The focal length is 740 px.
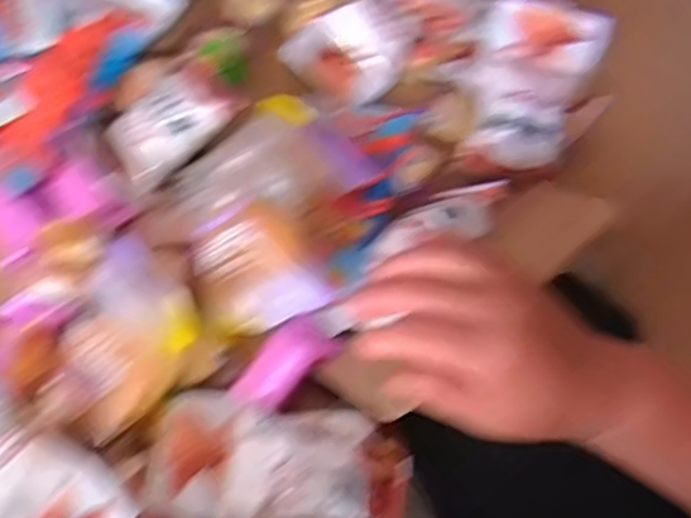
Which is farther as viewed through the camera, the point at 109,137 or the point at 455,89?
the point at 455,89

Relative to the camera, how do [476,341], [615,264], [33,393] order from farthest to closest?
1. [615,264]
2. [33,393]
3. [476,341]

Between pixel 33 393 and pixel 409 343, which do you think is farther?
pixel 33 393

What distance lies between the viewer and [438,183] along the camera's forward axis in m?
0.565

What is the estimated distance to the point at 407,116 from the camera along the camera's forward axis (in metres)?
0.589

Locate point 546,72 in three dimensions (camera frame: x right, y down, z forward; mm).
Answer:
(147, -137, 549)

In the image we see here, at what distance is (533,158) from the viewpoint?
0.553m

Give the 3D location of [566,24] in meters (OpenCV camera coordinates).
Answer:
(0.155, -0.164, 0.525)

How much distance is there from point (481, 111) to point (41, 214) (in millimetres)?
333

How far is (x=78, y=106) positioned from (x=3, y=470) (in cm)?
27.1

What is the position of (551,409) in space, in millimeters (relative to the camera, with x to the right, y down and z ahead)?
(107, 78, 382)

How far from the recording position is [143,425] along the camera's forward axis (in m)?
0.447

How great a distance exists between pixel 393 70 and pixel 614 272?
992 millimetres

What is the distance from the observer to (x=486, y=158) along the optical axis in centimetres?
55.1

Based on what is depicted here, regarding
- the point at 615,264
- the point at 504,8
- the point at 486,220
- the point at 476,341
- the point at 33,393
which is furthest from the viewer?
the point at 615,264

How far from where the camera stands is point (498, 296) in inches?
15.25

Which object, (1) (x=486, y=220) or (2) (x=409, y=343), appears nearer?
(2) (x=409, y=343)

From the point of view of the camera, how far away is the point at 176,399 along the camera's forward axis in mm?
445

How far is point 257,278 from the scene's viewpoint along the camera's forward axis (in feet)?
1.478

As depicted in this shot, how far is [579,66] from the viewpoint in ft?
1.771

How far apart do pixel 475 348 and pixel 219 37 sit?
358mm

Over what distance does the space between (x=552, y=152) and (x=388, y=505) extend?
29.0 cm

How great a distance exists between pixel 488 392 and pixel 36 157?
0.344 metres
